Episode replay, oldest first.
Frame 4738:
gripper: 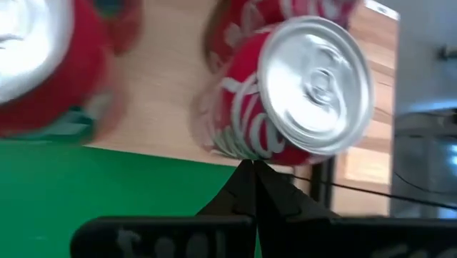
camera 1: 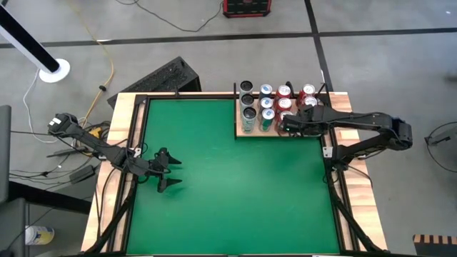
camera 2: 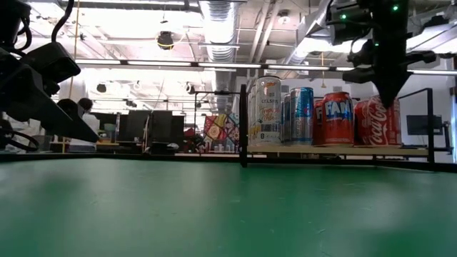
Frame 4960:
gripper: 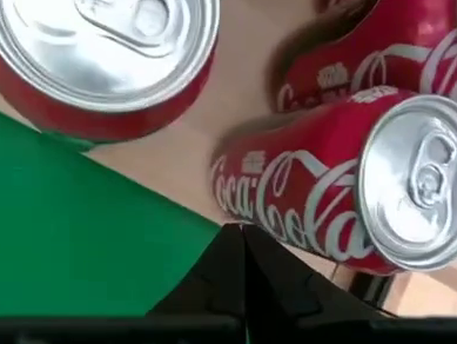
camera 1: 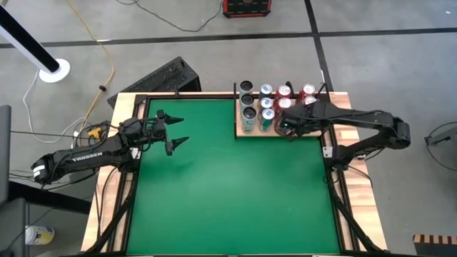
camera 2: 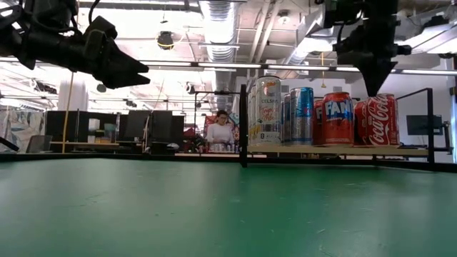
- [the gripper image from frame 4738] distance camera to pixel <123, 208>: 20.9cm
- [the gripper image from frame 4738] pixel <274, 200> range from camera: 6.9cm
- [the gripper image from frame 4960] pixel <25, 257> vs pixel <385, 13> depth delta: 8.0cm
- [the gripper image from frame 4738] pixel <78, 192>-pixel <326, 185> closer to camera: pixel <78, 192>
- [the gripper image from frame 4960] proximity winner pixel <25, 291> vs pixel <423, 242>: pixel <423, 242>
